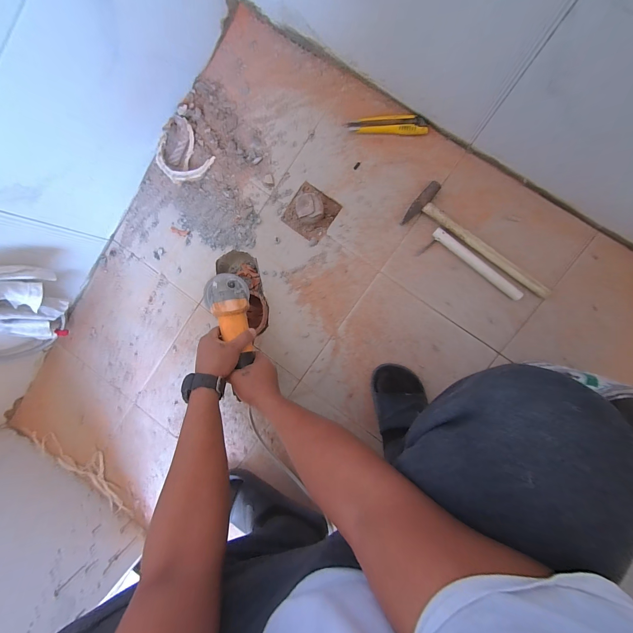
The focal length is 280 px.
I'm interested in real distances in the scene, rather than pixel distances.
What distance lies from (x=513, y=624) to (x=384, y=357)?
0.473 metres

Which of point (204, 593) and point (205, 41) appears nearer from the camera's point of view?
point (204, 593)

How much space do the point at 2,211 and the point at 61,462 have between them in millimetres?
632

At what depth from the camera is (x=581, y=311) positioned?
0.546 meters

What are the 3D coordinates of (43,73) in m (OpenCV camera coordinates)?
(-0.417, -0.372, 0.422)

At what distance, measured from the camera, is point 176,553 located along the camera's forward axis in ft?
1.033

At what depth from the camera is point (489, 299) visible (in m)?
0.563

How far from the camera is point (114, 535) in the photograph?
65.9 centimetres

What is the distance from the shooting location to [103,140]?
1.784 feet

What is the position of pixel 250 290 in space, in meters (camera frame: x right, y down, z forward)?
(-0.162, -0.063, 0.679)

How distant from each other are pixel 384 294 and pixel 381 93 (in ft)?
1.435

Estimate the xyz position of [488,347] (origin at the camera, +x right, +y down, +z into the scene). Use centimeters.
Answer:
(35.6, 6.3, 57.0)

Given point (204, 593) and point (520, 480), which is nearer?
point (520, 480)

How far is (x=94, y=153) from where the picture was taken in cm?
54.5

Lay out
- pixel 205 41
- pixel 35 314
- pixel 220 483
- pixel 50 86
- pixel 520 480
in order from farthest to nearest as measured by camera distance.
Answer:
pixel 205 41, pixel 35 314, pixel 50 86, pixel 220 483, pixel 520 480

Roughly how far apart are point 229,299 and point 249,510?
46.3cm

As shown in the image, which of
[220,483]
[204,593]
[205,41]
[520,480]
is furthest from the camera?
[205,41]

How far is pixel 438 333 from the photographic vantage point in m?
0.591

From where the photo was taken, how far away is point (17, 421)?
2.456 feet

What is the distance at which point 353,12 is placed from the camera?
514 mm

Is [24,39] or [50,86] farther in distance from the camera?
[50,86]

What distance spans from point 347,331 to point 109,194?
1.997 feet

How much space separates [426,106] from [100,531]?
3.922 ft
